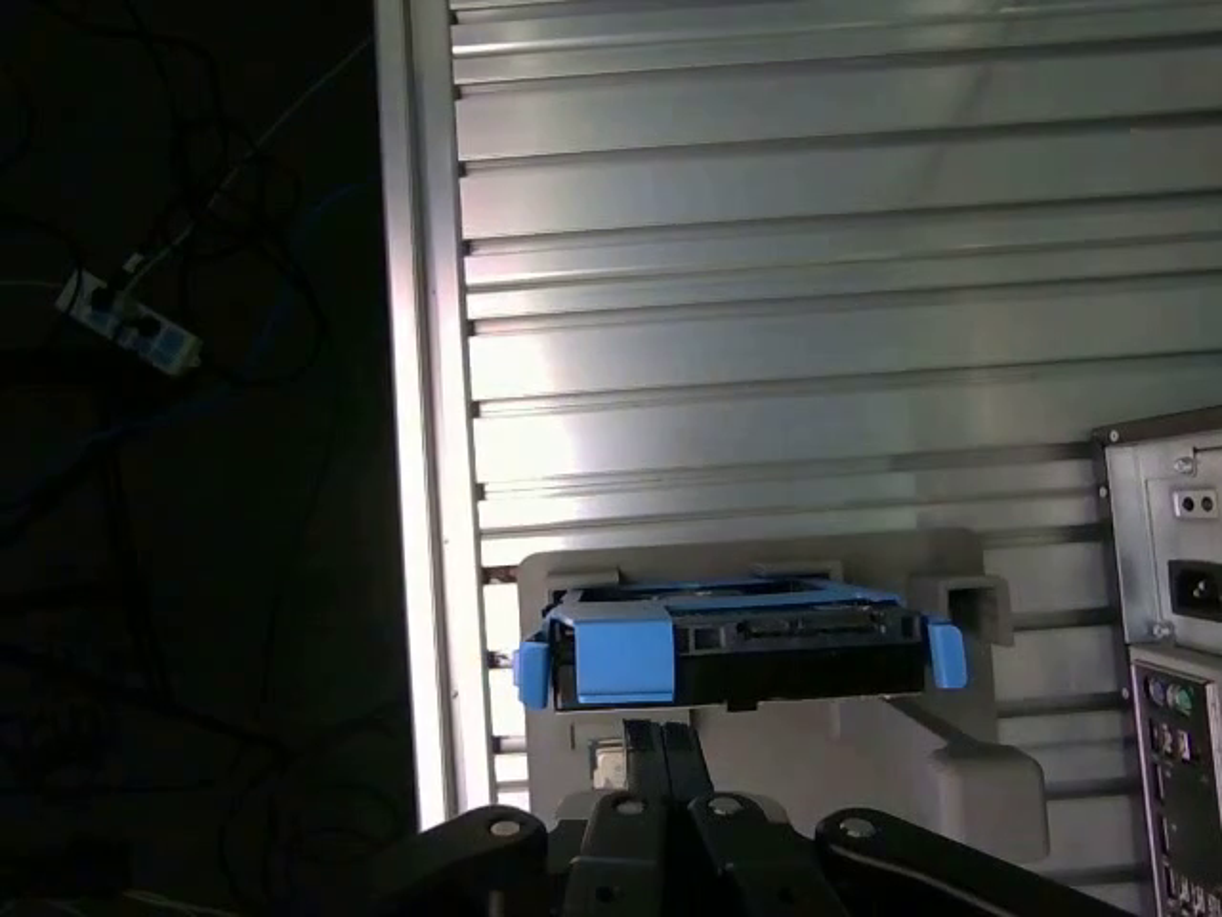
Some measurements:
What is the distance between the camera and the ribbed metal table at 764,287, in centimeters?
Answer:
37 cm
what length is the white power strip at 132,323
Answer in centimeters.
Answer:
24 cm
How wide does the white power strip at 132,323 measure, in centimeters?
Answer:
7 cm
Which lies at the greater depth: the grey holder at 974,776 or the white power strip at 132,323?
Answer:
The white power strip
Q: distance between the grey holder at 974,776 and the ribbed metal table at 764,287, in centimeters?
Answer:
24 cm
